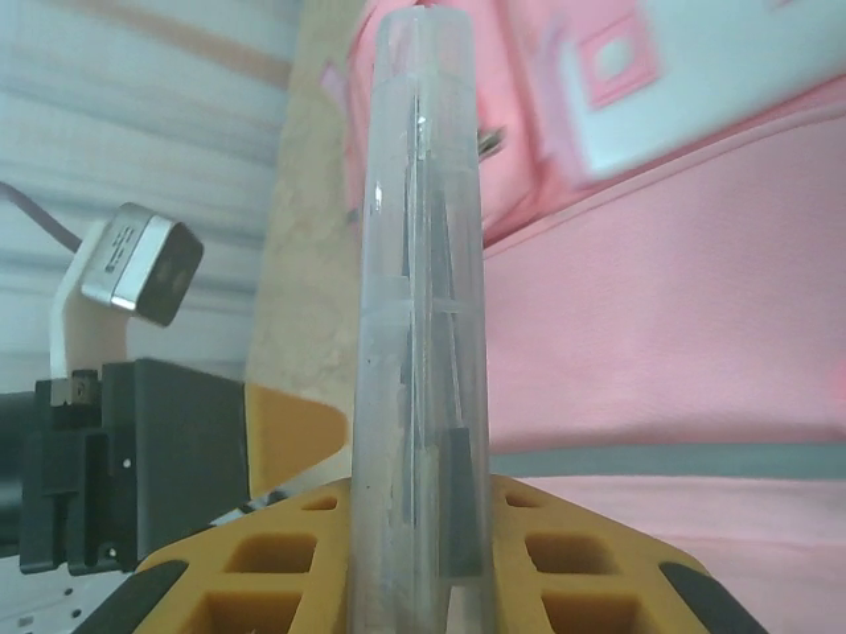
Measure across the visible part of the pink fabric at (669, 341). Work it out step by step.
Actual span ≈ 8.5 cm
Endpoints: (664, 166), (673, 441)
Span in pixels = sqrt((673 - 664)^2 + (441 - 166)^2) = 275 px
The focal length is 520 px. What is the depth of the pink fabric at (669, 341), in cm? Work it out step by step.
Depth = focal length * actual span / span in pixels = 520 * 8.5 / 275 = 16.1 cm
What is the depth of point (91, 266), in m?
0.196
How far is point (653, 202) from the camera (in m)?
0.162
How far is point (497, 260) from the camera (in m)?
0.219
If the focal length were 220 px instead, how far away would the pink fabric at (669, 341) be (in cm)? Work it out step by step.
Depth = focal length * actual span / span in pixels = 220 * 8.5 / 275 = 6.8 cm
